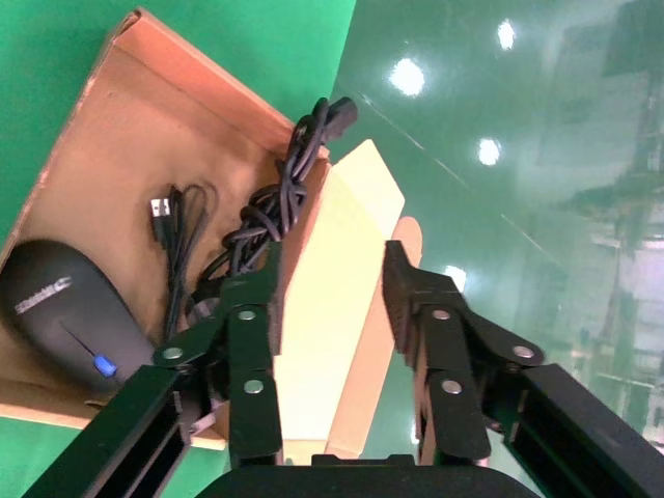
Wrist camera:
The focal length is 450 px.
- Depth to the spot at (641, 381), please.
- 151.7 inches
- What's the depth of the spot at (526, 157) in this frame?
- 89.9 inches
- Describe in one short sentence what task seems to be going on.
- The gripper seems to be packing or unpacking items in a cardboard box.
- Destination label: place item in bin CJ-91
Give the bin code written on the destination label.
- Bin CJ-91
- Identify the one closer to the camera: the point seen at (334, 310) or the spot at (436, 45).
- The point seen at (334, 310)
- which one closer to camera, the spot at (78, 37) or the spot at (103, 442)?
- The spot at (103, 442)
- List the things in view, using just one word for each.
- Box, mouse, cables, gripper, floor
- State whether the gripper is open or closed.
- It is open
